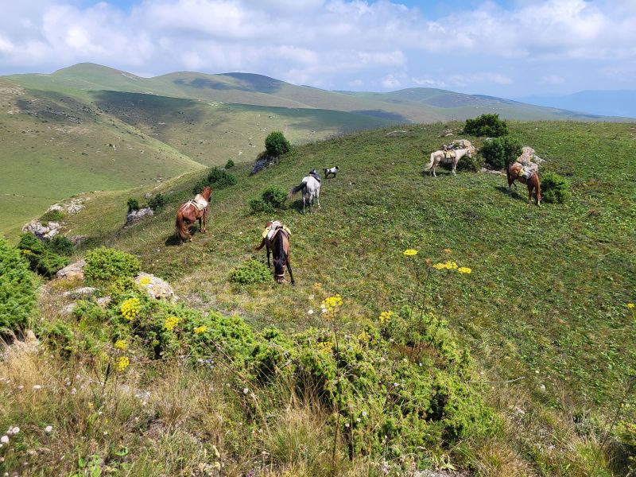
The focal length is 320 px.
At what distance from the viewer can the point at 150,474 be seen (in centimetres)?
270

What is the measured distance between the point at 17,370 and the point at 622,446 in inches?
309

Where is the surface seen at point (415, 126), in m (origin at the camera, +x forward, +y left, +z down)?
(42.19, -12.81, -14.69)

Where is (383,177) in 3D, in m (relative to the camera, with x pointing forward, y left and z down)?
(26.19, -5.36, -4.97)

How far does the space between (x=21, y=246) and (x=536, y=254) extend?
24981mm

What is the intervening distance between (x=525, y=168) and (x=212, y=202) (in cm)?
2684

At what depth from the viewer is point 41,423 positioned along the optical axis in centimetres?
290

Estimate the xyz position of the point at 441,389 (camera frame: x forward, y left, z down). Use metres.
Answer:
(4.30, -1.66, 2.03)

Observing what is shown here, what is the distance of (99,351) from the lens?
4.62 metres

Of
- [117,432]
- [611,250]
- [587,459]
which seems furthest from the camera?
[611,250]

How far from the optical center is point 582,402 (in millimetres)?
8672

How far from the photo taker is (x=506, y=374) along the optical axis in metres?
9.41

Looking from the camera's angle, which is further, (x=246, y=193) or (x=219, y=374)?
(x=246, y=193)

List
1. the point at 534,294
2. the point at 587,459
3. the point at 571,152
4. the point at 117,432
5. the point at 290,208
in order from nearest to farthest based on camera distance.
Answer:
the point at 117,432 < the point at 587,459 < the point at 534,294 < the point at 290,208 < the point at 571,152

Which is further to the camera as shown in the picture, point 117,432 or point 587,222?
point 587,222

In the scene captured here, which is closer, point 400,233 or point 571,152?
point 400,233

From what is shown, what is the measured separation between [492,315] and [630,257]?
29.2 ft

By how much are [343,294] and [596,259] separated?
12730 millimetres

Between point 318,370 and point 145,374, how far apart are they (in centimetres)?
272

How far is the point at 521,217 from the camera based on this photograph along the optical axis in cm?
1948

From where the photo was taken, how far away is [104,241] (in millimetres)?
31969

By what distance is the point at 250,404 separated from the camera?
3.88 m

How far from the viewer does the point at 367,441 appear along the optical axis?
3506 millimetres
